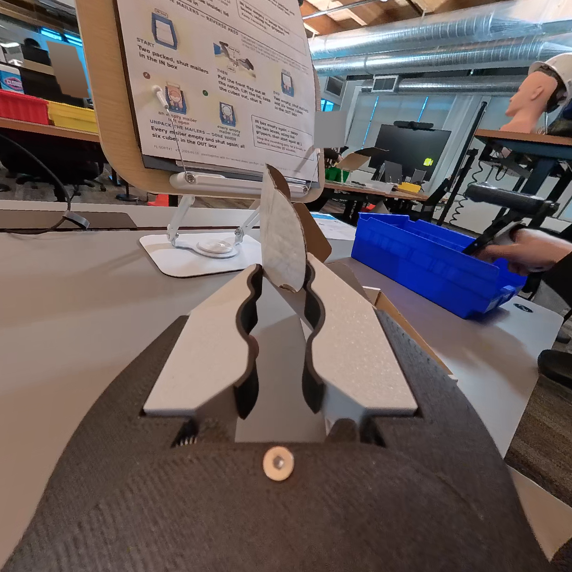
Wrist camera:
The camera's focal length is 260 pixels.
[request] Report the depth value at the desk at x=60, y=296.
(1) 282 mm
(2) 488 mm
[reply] 1
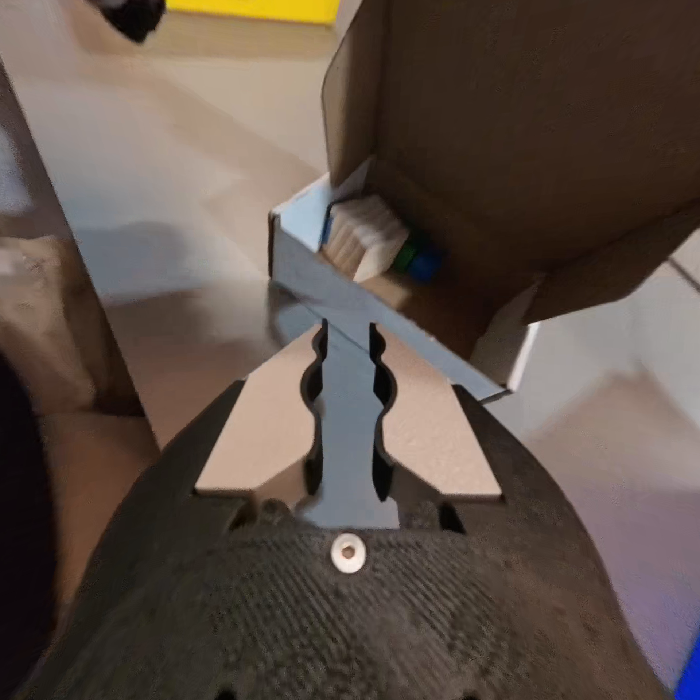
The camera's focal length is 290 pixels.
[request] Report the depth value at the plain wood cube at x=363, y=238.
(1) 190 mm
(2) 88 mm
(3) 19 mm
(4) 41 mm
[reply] 1
